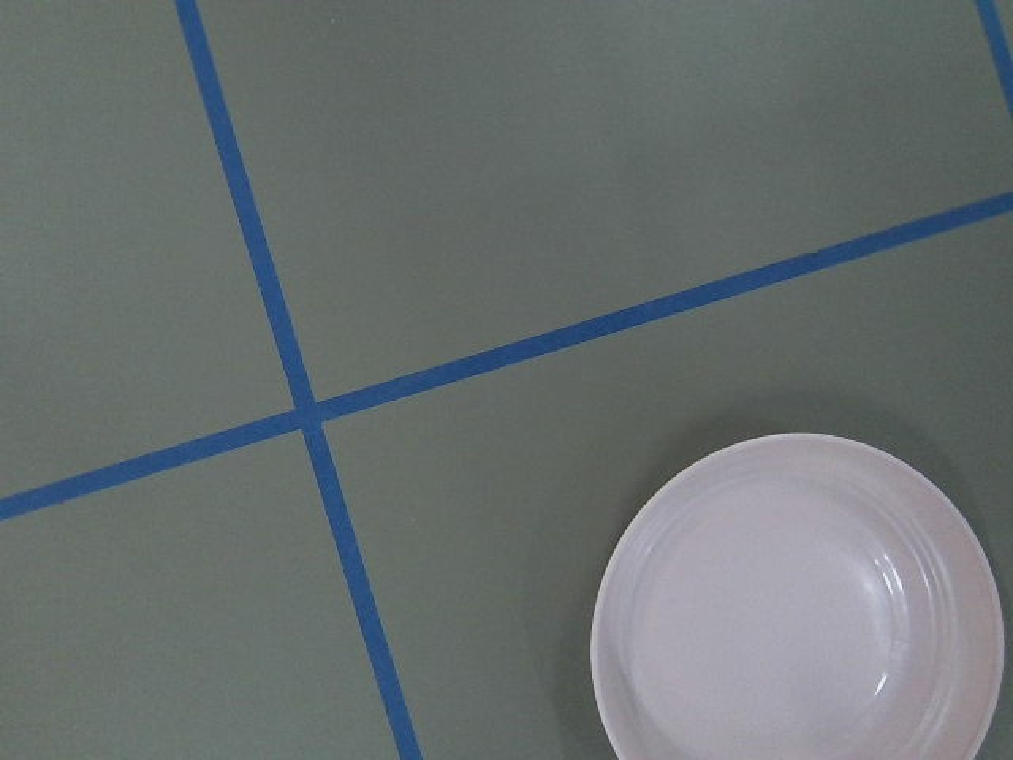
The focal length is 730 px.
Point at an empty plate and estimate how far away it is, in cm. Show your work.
Position in the image: (800, 611)
Opposite edges: (597, 596), (997, 596)
Span in pixels = 997 - 597 = 400 px
True span: about 19.7 cm
Distance from the camera = focal length * true span / span in pixels = 730 * 19.7 / 400 = 36.0 cm
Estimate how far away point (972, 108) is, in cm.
38.8
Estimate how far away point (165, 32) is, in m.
0.37
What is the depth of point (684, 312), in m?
0.38
